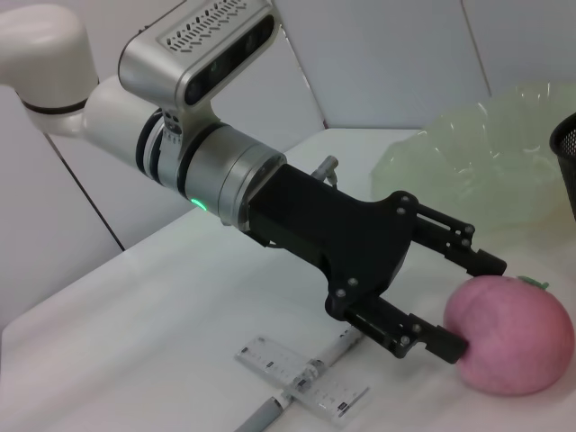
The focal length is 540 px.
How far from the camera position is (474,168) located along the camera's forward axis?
544 mm

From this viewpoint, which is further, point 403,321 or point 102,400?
point 102,400

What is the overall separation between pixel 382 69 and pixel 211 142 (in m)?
0.491

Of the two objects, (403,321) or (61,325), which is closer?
(403,321)

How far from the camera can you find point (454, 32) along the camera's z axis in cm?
60.2

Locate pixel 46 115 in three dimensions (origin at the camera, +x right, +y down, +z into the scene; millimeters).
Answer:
(-166, -68, 369)

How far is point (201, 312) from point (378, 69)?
1.386ft

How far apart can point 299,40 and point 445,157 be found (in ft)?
1.413

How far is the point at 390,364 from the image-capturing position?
1.184 feet

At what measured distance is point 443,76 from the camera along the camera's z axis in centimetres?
65.7

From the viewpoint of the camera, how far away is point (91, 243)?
84.0 centimetres

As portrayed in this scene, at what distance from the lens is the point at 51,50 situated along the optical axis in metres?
0.339

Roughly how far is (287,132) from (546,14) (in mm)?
511

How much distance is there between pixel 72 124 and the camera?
37.1cm

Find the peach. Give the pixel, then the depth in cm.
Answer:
[513, 346], 27.8 cm

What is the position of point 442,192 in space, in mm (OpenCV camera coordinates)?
(142, -24, 526)

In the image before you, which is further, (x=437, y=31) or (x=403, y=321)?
(x=437, y=31)

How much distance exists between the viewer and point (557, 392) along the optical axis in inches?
11.31
